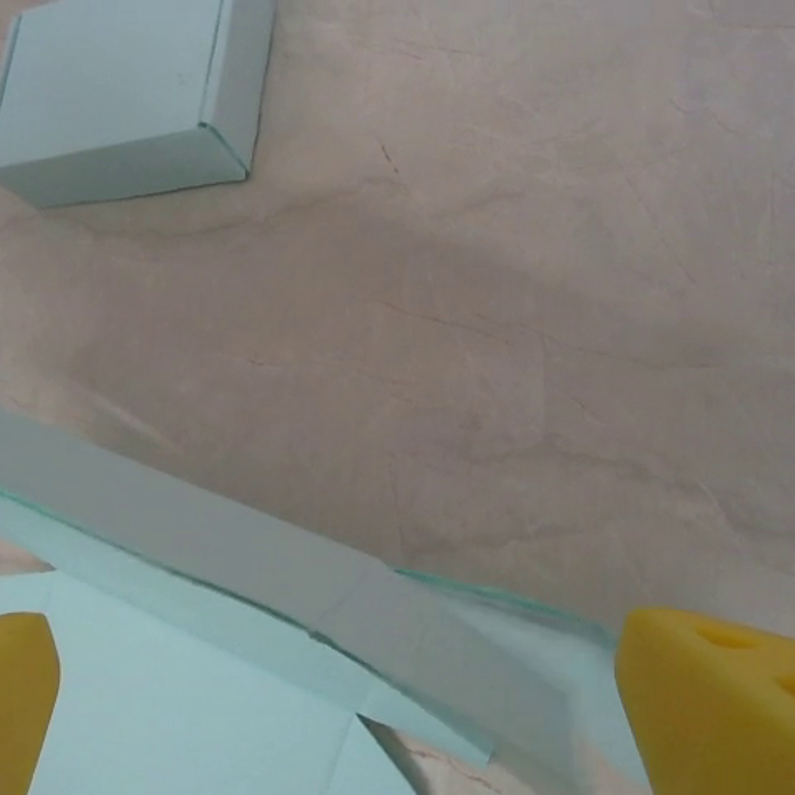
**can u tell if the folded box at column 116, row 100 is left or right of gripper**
left

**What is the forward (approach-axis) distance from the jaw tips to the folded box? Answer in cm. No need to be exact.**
29 centimeters

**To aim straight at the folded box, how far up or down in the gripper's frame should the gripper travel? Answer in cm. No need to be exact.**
6 centimeters up

